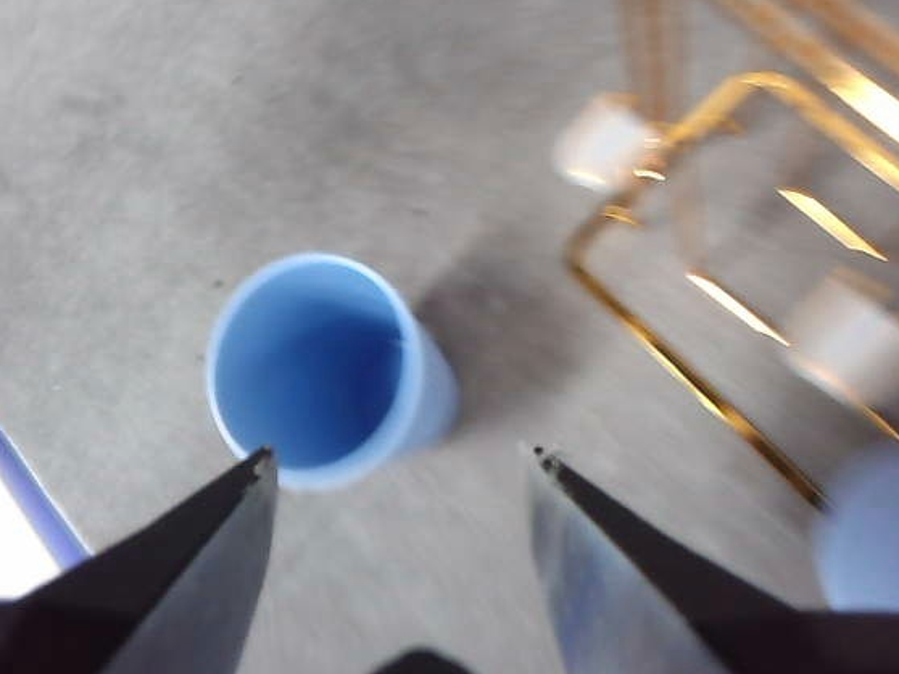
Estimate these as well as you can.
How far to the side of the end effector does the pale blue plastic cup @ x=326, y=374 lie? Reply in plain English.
Maybe 41 millimeters left.
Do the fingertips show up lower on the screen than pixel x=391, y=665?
No.
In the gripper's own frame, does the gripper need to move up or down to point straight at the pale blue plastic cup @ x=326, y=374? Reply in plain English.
Go down.
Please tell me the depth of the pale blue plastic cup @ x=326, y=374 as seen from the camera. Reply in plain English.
Around 339 millimeters.
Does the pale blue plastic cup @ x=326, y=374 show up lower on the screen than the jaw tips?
No.
